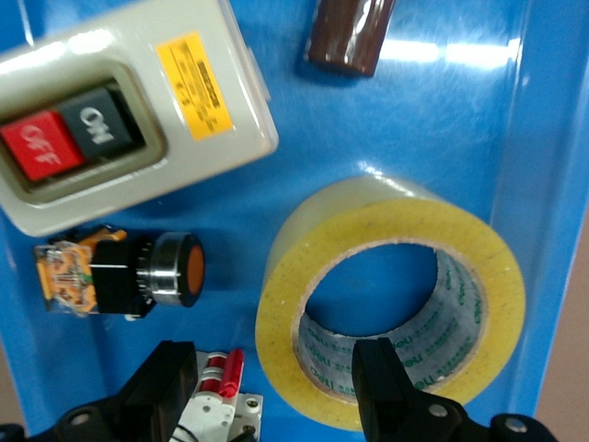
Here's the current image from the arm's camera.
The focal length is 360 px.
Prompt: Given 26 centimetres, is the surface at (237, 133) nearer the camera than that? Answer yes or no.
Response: yes

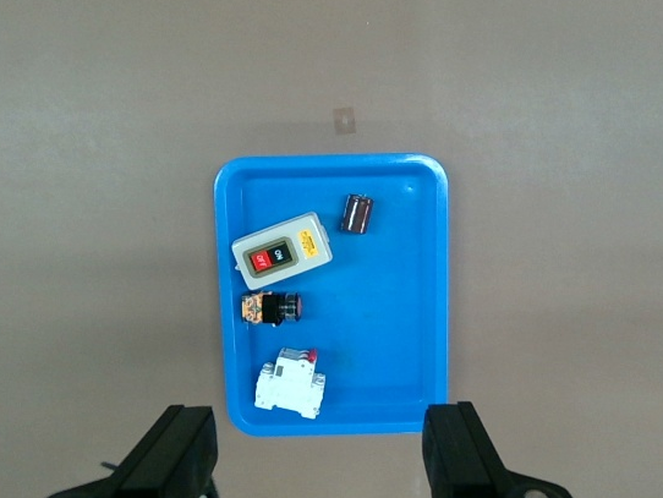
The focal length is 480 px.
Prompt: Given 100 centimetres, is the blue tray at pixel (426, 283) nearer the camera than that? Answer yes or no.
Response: yes

